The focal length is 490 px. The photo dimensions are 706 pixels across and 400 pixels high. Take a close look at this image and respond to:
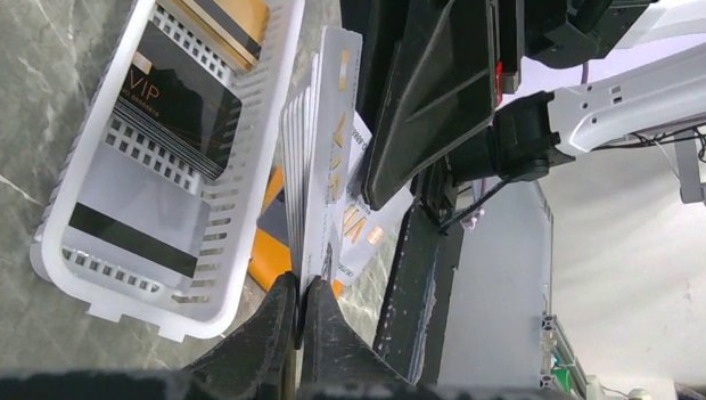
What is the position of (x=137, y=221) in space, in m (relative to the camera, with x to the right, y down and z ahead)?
(-0.115, 0.011, 0.256)

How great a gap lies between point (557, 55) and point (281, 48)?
0.178m

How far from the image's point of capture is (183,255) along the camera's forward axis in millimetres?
275

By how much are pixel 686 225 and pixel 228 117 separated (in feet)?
4.439

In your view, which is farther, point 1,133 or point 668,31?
point 668,31

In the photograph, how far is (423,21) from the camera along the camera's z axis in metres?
0.190

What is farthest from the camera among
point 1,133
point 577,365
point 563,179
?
point 563,179

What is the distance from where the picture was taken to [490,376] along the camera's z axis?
66.1 cm

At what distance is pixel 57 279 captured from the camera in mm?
186

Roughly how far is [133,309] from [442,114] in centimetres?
16.1

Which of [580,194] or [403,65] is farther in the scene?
[580,194]

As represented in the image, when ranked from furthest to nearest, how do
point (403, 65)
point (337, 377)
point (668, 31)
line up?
point (668, 31)
point (403, 65)
point (337, 377)

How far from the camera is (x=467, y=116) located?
0.226 meters

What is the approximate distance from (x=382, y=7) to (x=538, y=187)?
3.111 feet

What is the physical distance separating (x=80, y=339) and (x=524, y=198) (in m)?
0.862

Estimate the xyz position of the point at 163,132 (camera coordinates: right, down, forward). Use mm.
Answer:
(-107, -38, 274)

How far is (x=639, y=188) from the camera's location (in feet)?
3.986

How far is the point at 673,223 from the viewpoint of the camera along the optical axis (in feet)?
4.253

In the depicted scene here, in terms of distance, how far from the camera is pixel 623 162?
115.5 cm

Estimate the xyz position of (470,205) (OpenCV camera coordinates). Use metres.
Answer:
(0.146, 0.008, 0.623)

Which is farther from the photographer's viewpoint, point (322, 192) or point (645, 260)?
point (645, 260)

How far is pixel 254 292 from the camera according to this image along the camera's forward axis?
0.331 meters

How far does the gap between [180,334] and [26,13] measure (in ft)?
0.572
